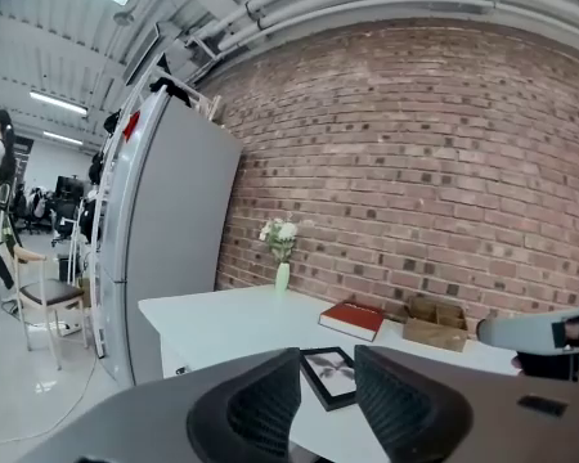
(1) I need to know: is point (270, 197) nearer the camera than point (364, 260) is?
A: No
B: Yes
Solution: A
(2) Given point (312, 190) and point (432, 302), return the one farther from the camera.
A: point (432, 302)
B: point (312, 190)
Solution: B
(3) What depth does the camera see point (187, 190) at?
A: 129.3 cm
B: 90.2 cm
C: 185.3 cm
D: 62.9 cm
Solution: B
